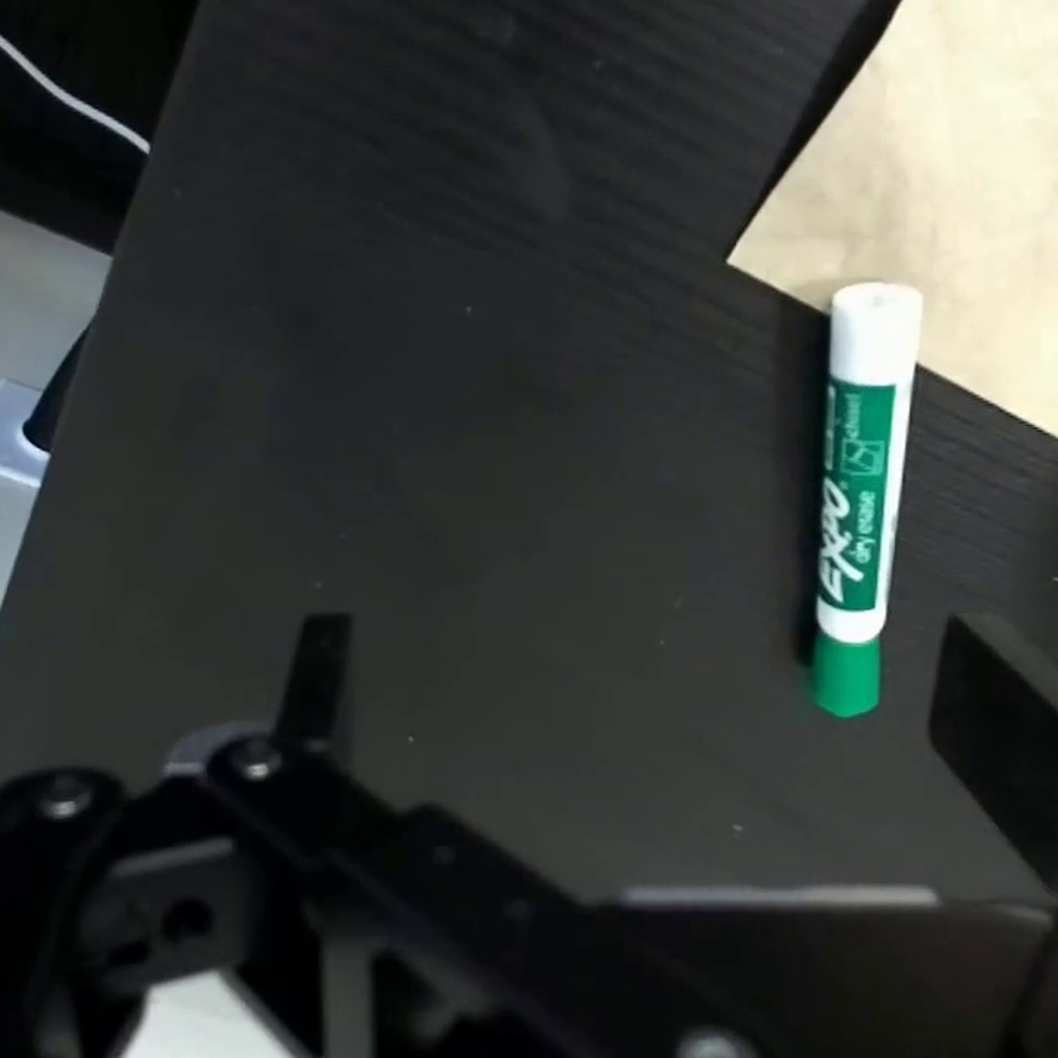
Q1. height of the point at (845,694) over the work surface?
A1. 21 mm

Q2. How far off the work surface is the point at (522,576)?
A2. 0 mm

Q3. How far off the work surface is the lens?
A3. 236 mm

